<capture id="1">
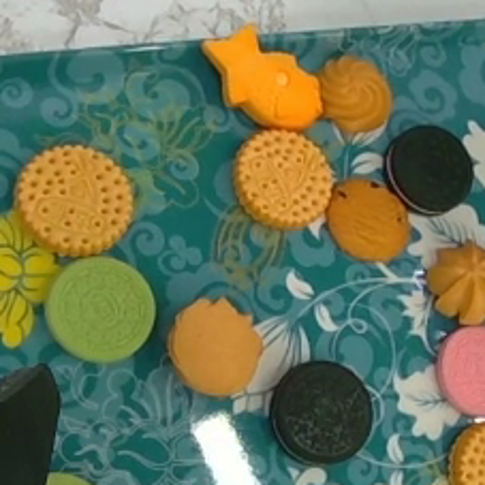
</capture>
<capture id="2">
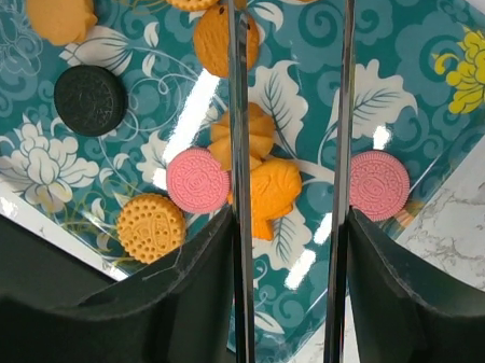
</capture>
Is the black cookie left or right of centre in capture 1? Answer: Right
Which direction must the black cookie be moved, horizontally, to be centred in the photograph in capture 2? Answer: Right
